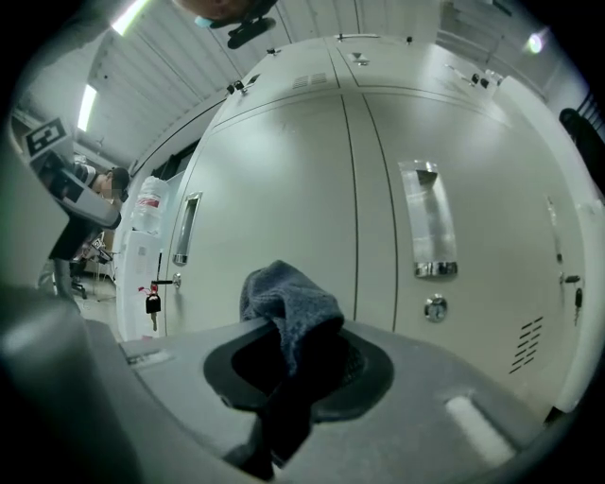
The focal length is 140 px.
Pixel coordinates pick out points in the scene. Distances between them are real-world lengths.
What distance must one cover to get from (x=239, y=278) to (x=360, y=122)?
0.729 ft

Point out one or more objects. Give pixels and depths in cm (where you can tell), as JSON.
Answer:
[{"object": "locker doors", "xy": [285, 181], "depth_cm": 14.1}, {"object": "cloth", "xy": [288, 307]}, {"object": "small key", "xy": [152, 305]}, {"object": "round keyhole lock", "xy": [435, 307]}]

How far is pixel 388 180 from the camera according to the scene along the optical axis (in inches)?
4.44

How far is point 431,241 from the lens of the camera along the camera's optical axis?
3.67 inches

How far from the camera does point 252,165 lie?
0.160m

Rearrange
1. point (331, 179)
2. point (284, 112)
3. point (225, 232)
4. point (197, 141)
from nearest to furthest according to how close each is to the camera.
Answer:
1. point (331, 179)
2. point (225, 232)
3. point (284, 112)
4. point (197, 141)

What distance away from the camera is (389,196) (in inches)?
4.32

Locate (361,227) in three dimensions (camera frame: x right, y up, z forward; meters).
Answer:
(0.048, 0.013, 0.111)

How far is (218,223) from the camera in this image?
155 millimetres

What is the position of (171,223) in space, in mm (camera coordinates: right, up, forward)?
(-223, 33, 190)

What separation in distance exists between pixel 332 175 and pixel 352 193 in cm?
2.7

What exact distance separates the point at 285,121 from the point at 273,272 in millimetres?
205

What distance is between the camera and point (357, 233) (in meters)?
0.111

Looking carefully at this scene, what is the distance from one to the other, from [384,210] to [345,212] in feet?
0.109

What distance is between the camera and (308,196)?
130mm

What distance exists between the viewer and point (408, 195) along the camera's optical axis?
10.5 centimetres

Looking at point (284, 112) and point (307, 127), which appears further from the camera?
point (284, 112)

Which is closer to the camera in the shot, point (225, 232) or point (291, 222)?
point (291, 222)
